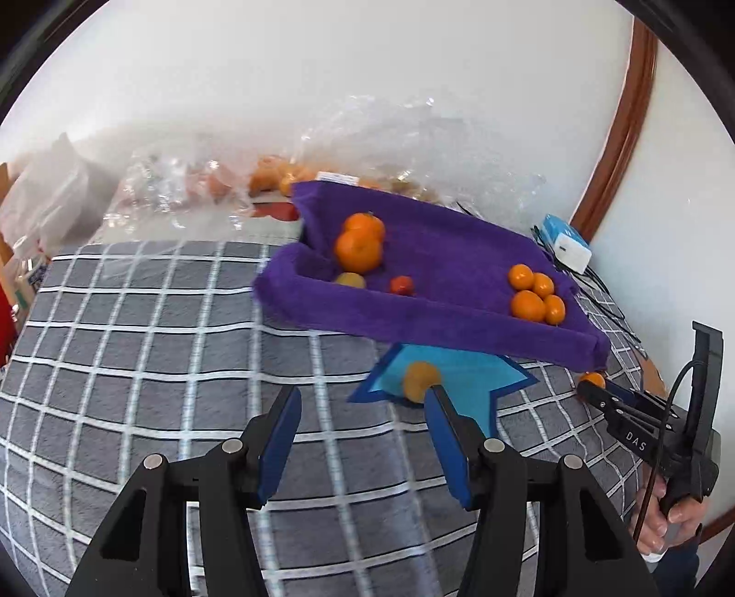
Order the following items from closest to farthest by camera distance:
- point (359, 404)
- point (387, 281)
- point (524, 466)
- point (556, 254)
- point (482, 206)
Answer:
point (524, 466)
point (359, 404)
point (387, 281)
point (482, 206)
point (556, 254)

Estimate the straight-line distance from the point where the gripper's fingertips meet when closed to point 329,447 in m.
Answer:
0.044

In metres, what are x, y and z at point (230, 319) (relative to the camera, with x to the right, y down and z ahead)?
(-0.094, 0.000, 0.186)

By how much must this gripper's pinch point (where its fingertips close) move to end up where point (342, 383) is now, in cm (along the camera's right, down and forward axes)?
(-1.3, 0.6, 4.8)

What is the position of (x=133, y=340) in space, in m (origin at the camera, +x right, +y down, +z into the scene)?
(-0.164, 0.015, 0.153)

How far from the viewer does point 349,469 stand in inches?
5.47

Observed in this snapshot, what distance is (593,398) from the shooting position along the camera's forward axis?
0.182 m

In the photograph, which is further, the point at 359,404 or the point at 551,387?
the point at 551,387

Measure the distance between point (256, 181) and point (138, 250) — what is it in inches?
7.74

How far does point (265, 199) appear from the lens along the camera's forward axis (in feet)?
1.105

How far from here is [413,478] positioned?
0.456 feet

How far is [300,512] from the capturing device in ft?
0.378

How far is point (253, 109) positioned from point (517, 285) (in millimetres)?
452

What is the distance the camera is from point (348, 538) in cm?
11.0

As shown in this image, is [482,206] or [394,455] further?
[482,206]

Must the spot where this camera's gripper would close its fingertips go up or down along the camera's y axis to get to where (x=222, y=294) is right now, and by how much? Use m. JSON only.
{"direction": "up", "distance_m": 0.054}

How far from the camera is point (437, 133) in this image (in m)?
0.374

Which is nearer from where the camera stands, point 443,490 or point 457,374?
point 443,490

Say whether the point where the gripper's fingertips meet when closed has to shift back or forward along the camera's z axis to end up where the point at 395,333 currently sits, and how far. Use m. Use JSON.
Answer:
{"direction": "forward", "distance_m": 0.076}

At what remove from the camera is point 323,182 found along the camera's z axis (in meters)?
0.312

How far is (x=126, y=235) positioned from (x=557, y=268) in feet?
2.037

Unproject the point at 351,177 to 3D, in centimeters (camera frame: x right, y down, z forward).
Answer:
(-1.5, -18.9, 34.5)

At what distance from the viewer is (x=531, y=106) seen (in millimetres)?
358

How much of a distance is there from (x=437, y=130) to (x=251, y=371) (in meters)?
0.439

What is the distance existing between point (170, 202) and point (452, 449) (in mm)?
317

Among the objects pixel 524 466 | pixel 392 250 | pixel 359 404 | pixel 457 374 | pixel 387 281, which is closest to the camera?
pixel 524 466

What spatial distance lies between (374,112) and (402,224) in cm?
17.8
